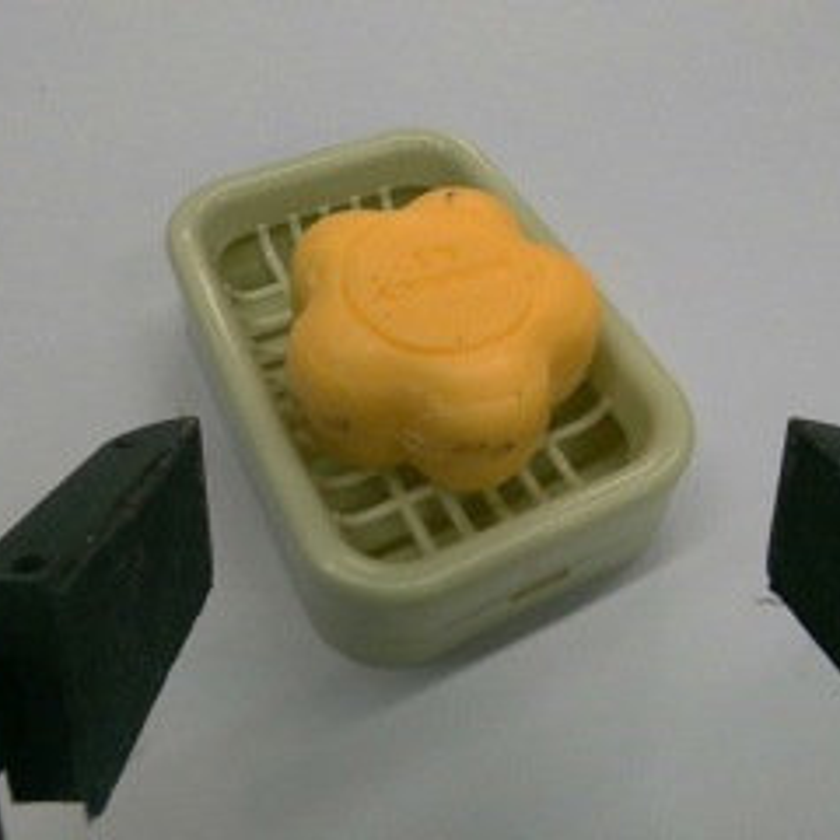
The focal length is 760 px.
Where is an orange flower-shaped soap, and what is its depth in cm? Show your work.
Location: (449, 309)
Edge pixels: (293, 332), (593, 344)
Apparent span = √((593 - 293)² + (344 - 332)²) = 300 px
Actual span ≈ 5.9 cm
Depth = focal length × actual span / apparent span = 760 × 5.9 / 300 = 14.9 cm
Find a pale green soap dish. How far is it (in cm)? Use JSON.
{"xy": [390, 603], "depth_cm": 13.5}
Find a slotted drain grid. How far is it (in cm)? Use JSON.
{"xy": [400, 519], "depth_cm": 15.7}
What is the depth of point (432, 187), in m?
0.207
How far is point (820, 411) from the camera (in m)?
0.193
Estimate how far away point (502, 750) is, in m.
0.147
